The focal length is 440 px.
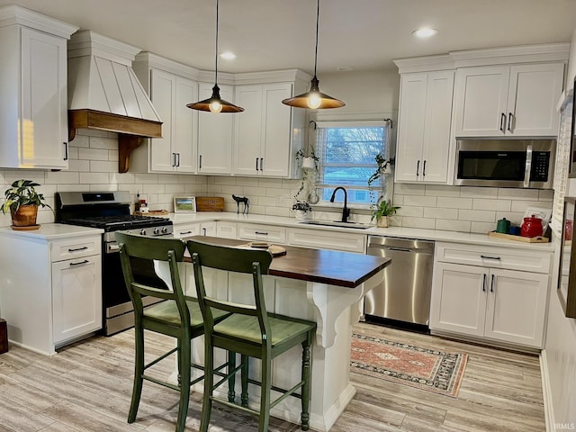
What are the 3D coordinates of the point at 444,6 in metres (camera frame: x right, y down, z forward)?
(1.03, -1.38, 2.88)

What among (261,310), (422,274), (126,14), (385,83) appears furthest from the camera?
(385,83)

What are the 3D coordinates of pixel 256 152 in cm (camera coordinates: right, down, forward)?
(-35, -72, 498)

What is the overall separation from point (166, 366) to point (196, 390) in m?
0.47

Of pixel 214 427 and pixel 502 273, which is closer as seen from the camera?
pixel 214 427

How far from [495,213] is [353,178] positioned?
1.48 meters

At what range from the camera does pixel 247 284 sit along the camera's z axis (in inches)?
103

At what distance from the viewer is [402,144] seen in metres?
4.26

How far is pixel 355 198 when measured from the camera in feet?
15.9

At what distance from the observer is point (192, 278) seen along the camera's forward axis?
2.78 meters

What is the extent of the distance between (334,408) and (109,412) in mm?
1322

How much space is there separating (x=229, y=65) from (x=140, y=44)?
0.94m

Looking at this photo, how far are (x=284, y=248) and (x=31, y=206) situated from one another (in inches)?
83.0

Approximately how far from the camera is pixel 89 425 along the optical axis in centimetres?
244

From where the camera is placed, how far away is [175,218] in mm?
4609

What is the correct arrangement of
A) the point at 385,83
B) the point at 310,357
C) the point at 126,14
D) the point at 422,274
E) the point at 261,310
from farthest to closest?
1. the point at 385,83
2. the point at 422,274
3. the point at 126,14
4. the point at 310,357
5. the point at 261,310

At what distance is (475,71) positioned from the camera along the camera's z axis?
3846 millimetres

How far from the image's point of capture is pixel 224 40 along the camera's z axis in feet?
12.3

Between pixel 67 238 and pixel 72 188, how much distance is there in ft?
2.82

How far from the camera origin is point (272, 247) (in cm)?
276

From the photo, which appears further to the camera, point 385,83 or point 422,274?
point 385,83

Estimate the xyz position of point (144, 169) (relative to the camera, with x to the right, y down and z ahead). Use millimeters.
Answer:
(-1460, -471, 4449)

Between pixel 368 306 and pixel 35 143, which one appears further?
pixel 368 306
